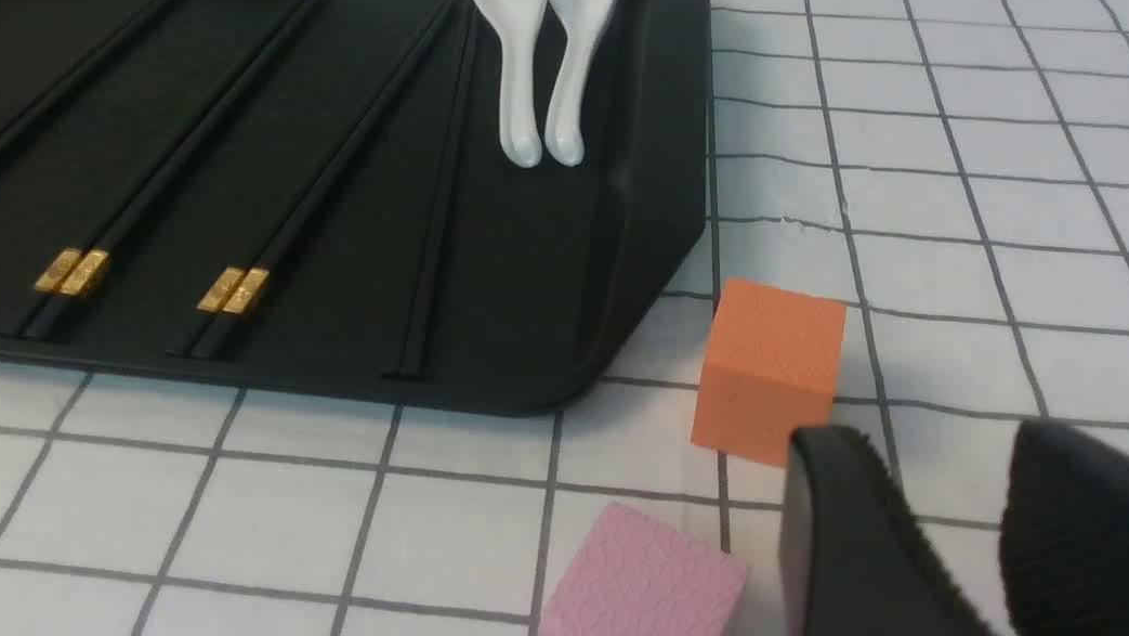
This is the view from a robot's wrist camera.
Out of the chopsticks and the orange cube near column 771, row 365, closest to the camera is the orange cube.
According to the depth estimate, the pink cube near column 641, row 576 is 0.236 metres from the camera.
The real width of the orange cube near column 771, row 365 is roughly 0.036 metres.
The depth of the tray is 0.349 metres.
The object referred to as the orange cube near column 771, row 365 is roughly 0.051 metres long.
